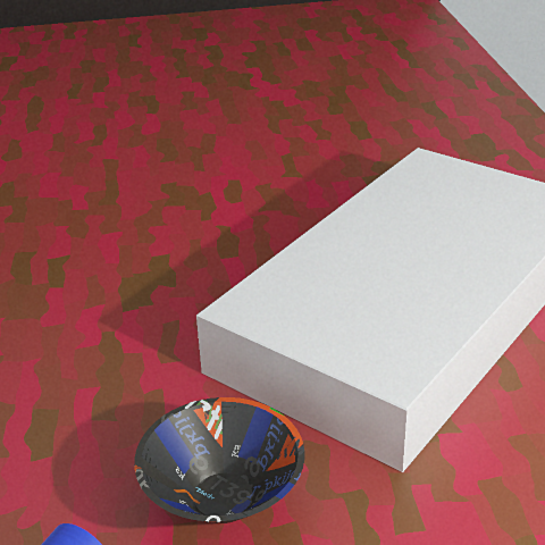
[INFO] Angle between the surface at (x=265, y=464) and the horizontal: 51 deg
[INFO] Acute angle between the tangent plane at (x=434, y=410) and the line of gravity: 0 deg
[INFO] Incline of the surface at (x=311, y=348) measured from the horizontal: 0 deg
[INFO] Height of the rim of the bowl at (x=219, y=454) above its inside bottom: 2.8 cm
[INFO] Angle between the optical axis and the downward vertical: 56 deg
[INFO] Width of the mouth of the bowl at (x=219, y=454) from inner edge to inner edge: 7.5 cm
